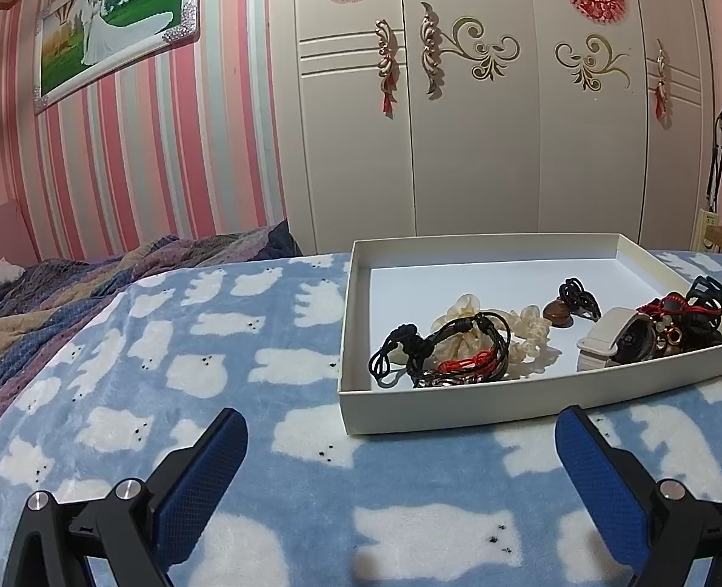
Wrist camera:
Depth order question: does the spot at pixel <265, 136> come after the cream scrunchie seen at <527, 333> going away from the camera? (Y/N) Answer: Y
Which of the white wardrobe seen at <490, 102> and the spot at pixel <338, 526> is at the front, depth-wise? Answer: the spot at pixel <338, 526>
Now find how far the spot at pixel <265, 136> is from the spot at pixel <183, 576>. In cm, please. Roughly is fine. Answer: around 173 centimetres
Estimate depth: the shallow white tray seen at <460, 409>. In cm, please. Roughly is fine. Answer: around 19 centimetres
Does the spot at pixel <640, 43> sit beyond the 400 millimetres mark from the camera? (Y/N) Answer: Y
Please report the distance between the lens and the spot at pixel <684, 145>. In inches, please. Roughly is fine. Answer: around 35 inches
